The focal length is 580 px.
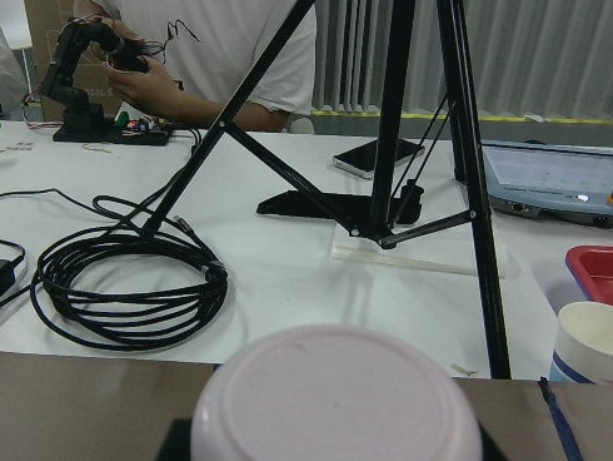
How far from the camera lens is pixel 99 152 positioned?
0.964 meters

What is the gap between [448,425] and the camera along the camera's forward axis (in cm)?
11.2

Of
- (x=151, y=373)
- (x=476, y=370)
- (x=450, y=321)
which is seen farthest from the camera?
(x=450, y=321)

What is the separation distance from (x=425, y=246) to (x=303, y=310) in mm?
201

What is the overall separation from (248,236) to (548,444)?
1.483 ft

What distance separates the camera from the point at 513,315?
0.642 meters

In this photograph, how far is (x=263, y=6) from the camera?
3.893ft

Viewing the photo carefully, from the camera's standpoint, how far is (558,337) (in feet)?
1.662

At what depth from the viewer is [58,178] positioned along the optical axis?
34.40 inches

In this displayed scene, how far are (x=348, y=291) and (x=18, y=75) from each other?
46.55 inches

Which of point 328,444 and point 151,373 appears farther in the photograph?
point 151,373

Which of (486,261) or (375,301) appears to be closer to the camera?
(486,261)

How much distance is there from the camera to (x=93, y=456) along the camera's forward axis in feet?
1.202

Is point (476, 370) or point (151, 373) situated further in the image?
point (476, 370)

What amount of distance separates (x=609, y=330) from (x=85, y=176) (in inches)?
28.77

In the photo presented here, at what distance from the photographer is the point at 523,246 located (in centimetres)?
76.4

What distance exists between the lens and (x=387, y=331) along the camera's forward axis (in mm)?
606

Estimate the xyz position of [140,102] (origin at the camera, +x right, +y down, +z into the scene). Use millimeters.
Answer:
(-329, -255, 1145)

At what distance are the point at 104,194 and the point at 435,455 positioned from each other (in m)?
0.802

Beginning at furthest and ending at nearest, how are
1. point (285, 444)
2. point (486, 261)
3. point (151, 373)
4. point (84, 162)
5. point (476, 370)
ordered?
point (84, 162) > point (476, 370) > point (486, 261) > point (151, 373) > point (285, 444)

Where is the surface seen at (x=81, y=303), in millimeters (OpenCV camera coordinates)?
(-236, 77, 602)

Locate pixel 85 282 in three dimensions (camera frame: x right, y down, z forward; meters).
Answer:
(-0.250, 0.059, 0.649)

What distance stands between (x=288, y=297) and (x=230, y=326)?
79 mm
